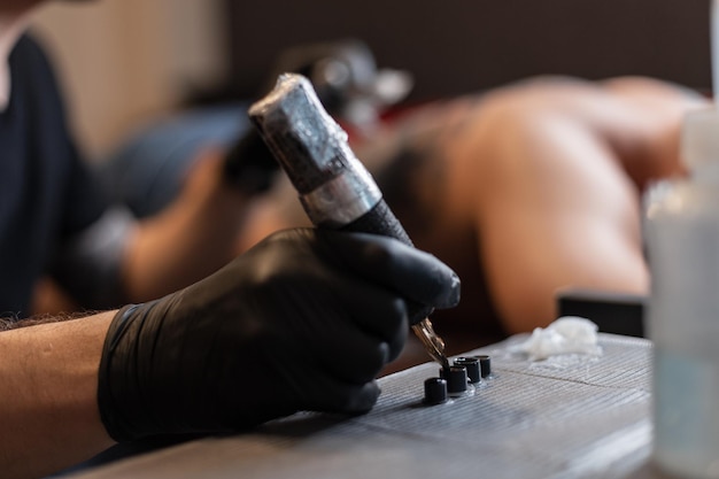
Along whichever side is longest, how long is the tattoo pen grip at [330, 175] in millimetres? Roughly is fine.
141 millimeters
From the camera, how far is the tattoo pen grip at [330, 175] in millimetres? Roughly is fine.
601 millimeters
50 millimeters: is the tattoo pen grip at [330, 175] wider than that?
no
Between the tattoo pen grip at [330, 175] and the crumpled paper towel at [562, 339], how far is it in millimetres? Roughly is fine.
173 millimeters
